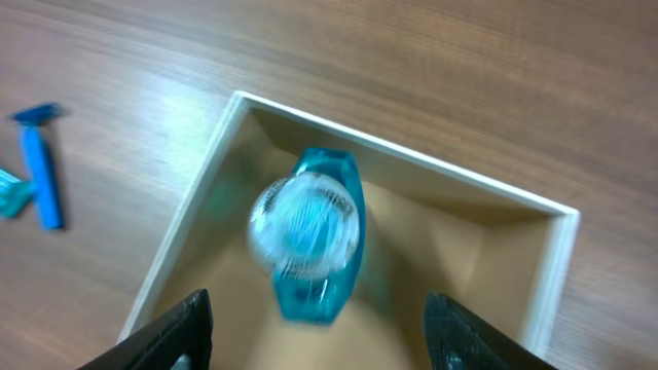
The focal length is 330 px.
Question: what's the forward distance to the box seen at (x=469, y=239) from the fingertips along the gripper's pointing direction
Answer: Looks like 0.148 meters.

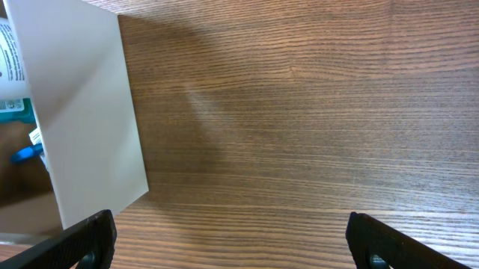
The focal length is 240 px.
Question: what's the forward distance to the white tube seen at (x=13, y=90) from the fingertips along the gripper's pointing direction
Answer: Looks like 0.085 meters.

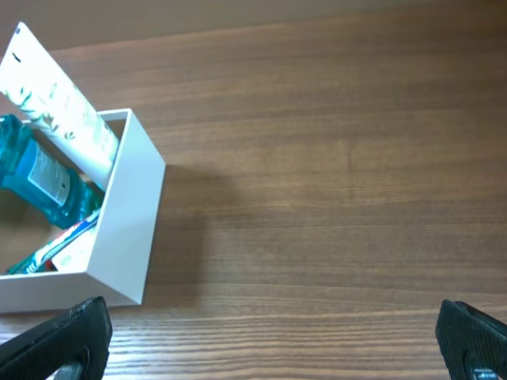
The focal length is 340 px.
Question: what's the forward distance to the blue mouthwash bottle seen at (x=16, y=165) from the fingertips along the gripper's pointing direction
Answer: Looks like 0.230 meters.

